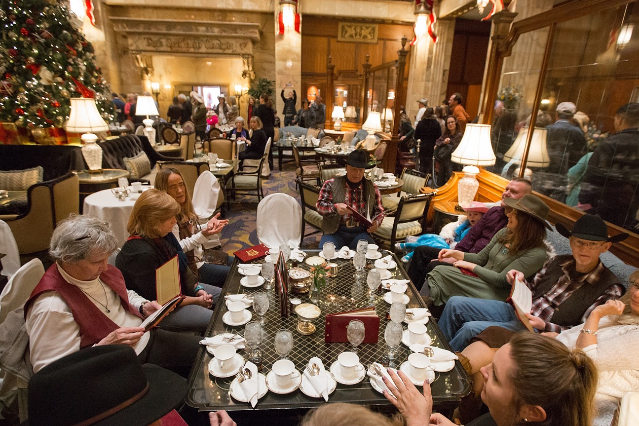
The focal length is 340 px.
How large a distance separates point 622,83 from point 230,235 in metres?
4.81

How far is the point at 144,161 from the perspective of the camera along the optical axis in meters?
6.84

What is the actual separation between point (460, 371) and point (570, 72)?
3.60 meters

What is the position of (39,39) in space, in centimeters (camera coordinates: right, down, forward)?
(-456, -283, 583)

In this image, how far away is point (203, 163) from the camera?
16.4 feet

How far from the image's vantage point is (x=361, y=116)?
451 inches

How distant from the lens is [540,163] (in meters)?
3.84

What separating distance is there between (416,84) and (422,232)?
855 cm

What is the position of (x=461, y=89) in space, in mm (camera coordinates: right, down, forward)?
(5172, -4481, 12156)

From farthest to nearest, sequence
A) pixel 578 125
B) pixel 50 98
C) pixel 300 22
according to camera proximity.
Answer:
pixel 300 22, pixel 50 98, pixel 578 125

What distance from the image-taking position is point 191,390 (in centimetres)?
147

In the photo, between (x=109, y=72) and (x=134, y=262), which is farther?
(x=109, y=72)

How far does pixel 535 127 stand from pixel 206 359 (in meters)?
4.23

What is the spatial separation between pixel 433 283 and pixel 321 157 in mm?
5641

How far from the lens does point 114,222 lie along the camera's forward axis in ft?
12.5

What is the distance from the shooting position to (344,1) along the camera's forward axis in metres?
12.0

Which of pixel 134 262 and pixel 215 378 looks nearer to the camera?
pixel 215 378

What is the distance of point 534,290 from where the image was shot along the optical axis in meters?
2.43

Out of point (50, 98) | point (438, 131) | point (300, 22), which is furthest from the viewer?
point (300, 22)

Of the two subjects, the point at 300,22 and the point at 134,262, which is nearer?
the point at 134,262

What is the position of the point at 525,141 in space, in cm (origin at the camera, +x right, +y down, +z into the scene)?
(254, -87, 406)

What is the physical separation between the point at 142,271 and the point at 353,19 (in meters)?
12.9

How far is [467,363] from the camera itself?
1.86m
